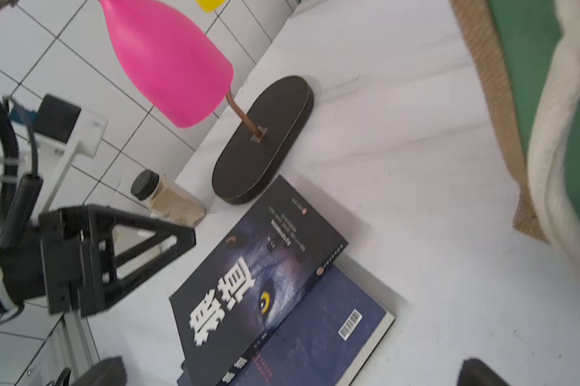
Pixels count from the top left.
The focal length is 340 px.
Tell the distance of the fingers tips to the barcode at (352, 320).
22.7 cm away.
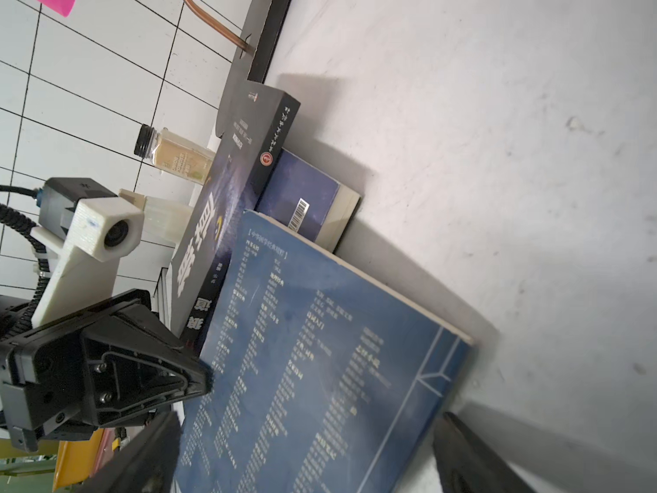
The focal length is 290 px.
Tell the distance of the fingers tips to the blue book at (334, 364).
2.9 cm away.
